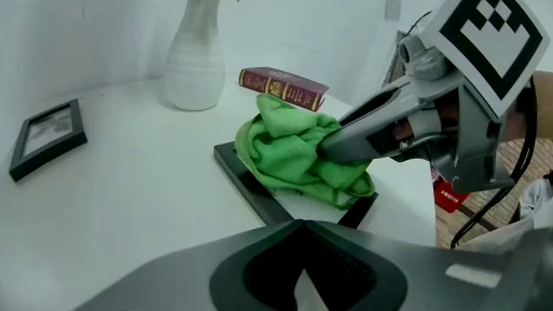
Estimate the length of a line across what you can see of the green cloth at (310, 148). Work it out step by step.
Real size ≈ 7.6 cm
Endpoints: (296, 189), (322, 114)
Apparent size = √((322 − 296)² + (189 − 114)²) = 79 px
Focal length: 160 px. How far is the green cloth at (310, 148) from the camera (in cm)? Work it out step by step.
Depth = focal length × real size / apparent size = 160 × 7.6 / 79 = 15.4 cm
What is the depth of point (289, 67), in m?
0.69
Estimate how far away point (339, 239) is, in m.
0.08
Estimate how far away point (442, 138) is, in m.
0.11
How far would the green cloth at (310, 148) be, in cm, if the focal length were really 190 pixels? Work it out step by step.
Depth = focal length × real size / apparent size = 190 × 7.6 / 79 = 18.3 cm
